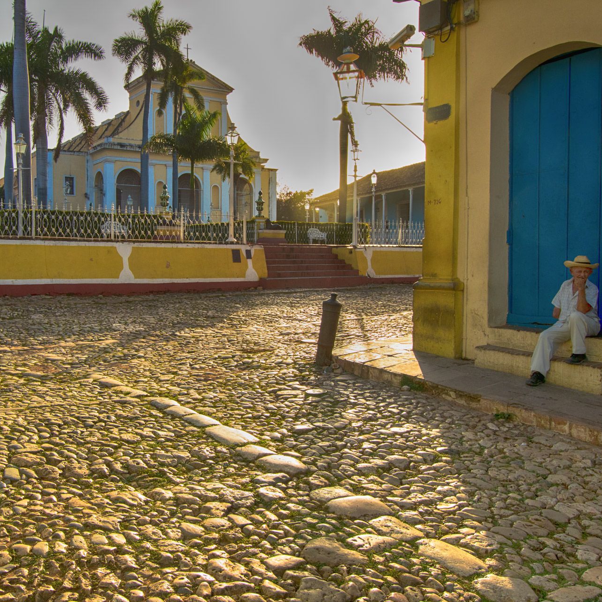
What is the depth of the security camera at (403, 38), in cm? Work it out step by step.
Endpoints: (413, 25), (390, 48)
Physical size ≈ 36.5 cm
Size in pixels = √((413 − 390)² + (48 − 25)²) = 33 px
Focal length ≈ 590 px
Distance from the camera = focal length × physical size / size in pixels = 590 × 36.5 / 33 = 652.6 cm
